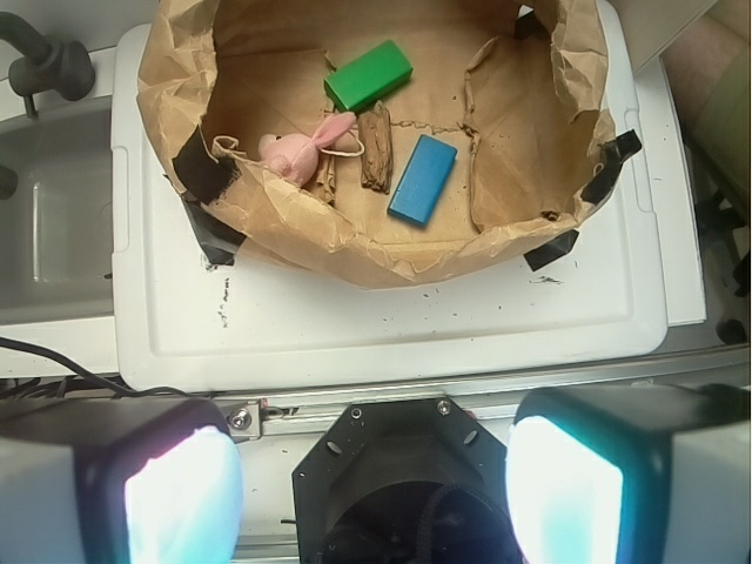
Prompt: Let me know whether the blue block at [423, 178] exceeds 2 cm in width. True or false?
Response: True

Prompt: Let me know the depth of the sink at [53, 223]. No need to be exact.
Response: About 0.33 m.

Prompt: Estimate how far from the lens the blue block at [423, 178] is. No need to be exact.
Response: It's 0.28 m away.

